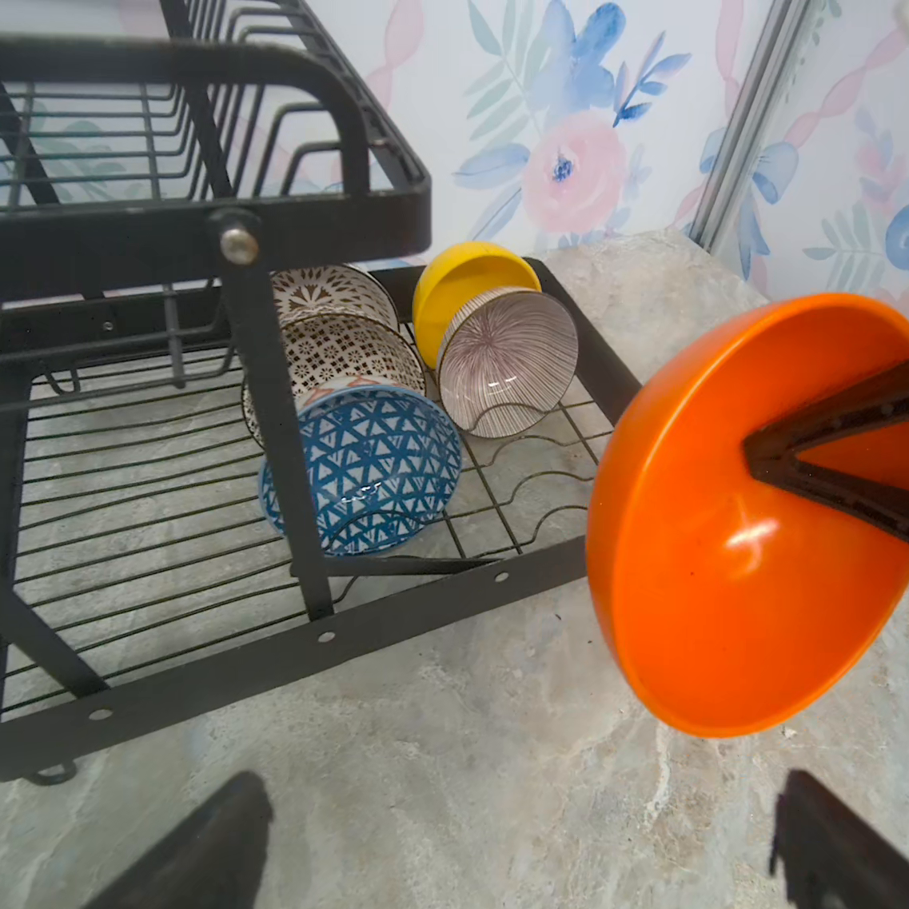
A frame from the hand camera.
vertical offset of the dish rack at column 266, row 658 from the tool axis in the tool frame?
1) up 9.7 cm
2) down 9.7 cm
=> 2
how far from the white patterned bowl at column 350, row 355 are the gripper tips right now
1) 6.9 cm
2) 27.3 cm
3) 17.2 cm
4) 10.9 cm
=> 2
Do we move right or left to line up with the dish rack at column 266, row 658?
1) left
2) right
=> 1
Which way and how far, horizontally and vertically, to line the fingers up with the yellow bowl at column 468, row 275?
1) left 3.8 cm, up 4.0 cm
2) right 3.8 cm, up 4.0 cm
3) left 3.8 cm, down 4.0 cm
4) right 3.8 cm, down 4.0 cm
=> 1
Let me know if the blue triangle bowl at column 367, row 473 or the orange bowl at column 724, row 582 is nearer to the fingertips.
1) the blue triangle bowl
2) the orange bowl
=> 2
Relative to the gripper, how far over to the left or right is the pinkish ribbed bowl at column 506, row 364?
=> Left 0.9 cm.
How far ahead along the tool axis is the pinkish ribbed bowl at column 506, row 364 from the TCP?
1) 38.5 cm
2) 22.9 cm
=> 1
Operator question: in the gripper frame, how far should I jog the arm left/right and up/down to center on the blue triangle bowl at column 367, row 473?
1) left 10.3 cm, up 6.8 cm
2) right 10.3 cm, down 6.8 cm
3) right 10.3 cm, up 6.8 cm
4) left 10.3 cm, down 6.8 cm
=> 4
